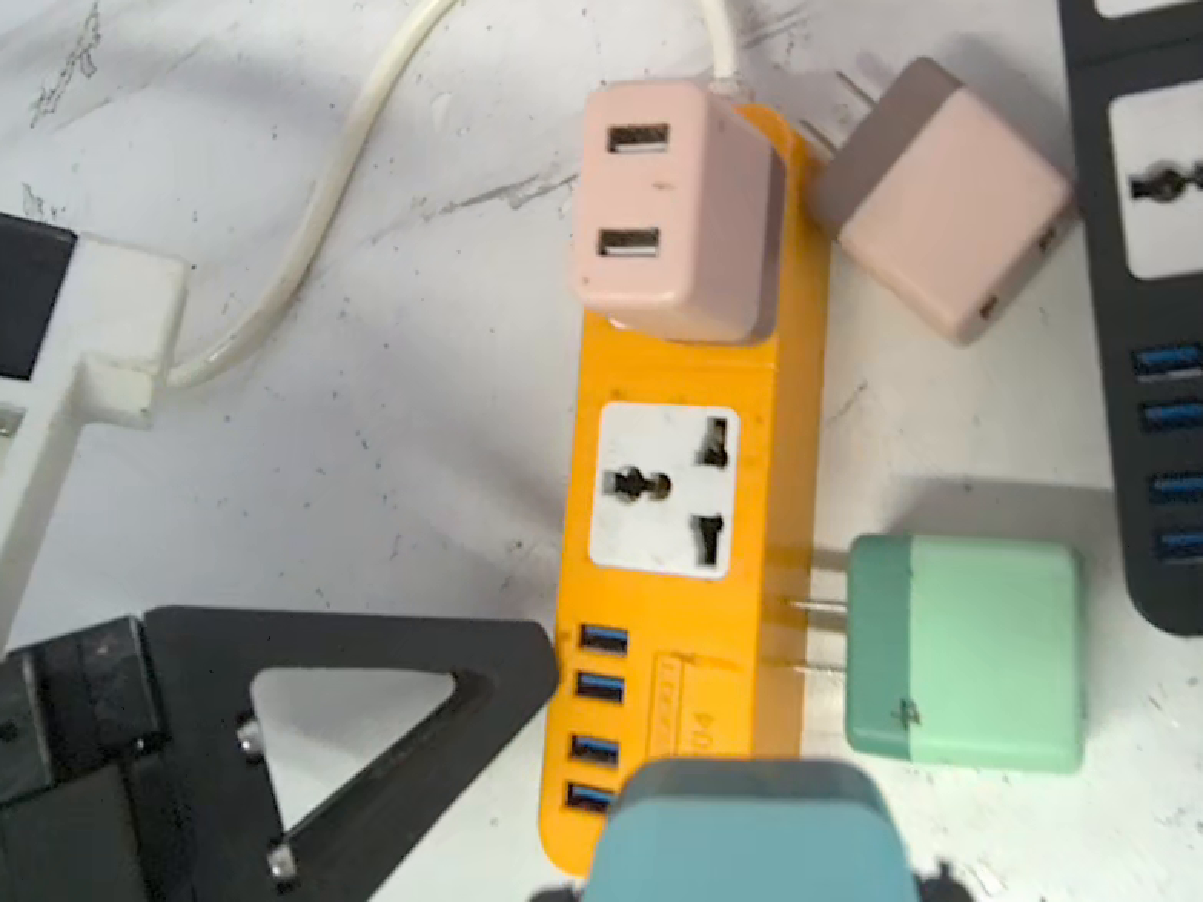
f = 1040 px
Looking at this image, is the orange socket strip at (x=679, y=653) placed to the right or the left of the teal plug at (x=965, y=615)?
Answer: left
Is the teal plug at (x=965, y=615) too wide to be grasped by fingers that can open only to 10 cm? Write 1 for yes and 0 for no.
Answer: 0
